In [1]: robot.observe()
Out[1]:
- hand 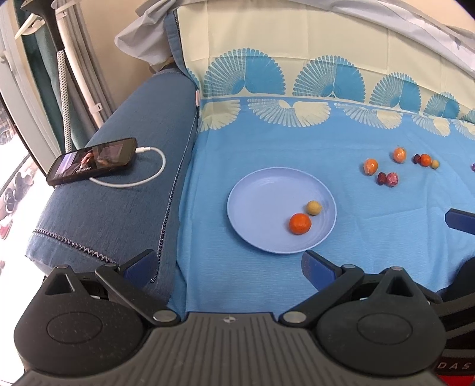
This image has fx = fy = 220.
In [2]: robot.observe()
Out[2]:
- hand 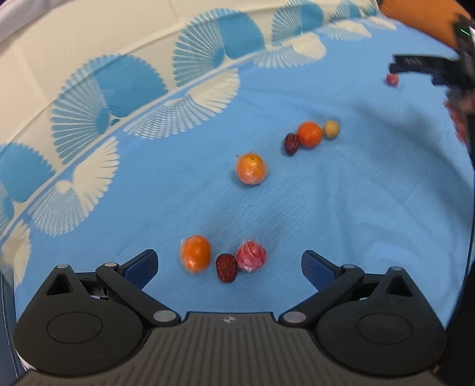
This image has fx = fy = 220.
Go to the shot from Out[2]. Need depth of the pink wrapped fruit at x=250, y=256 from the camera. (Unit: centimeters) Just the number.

21.2

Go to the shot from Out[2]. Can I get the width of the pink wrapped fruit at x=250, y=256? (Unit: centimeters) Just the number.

3.0

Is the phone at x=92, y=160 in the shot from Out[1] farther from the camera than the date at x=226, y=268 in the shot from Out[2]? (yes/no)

yes

